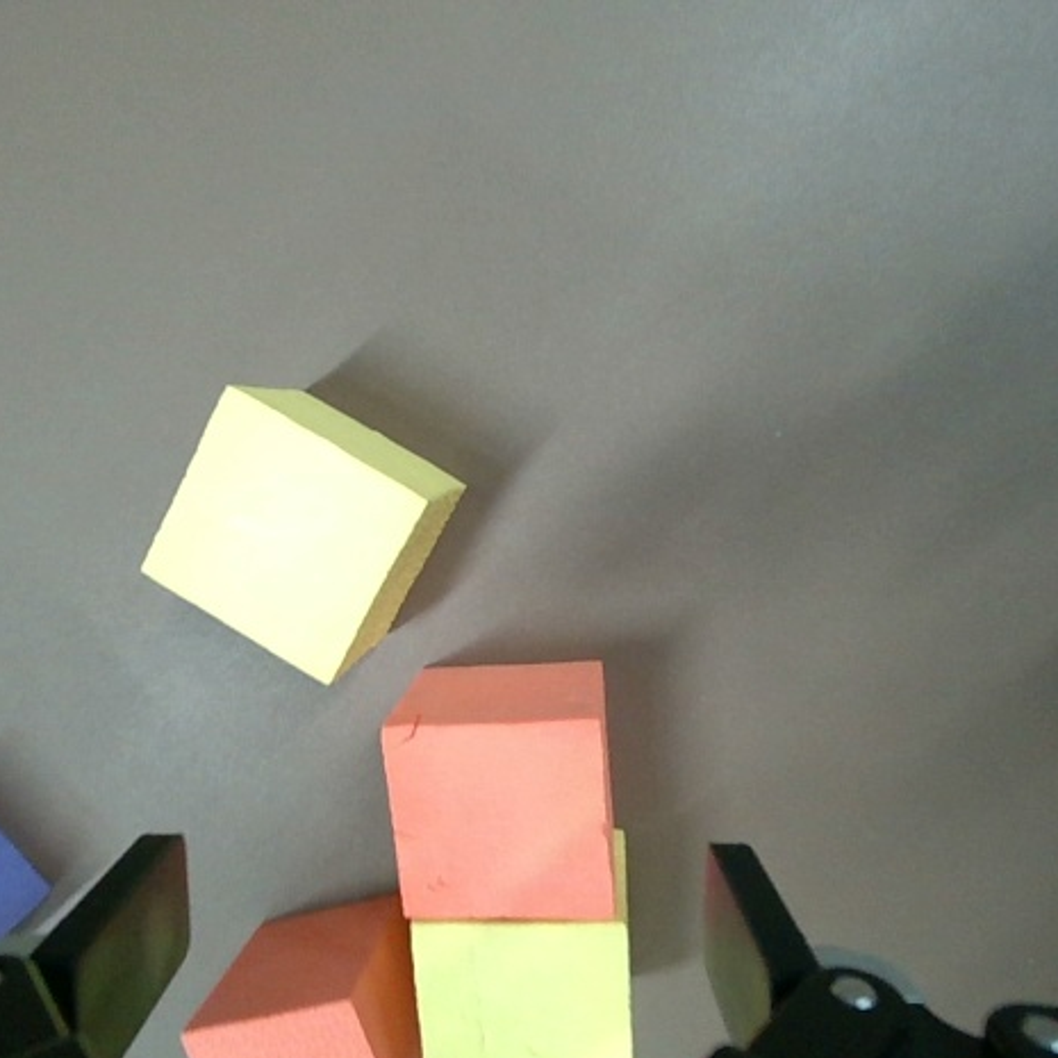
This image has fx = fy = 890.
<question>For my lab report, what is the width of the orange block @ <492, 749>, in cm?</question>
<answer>6.3 centimeters</answer>
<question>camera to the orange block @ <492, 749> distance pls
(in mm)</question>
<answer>249 millimeters</answer>
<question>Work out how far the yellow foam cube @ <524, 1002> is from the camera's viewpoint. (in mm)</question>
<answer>261 millimeters</answer>
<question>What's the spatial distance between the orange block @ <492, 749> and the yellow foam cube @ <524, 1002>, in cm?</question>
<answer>8.0 centimeters</answer>
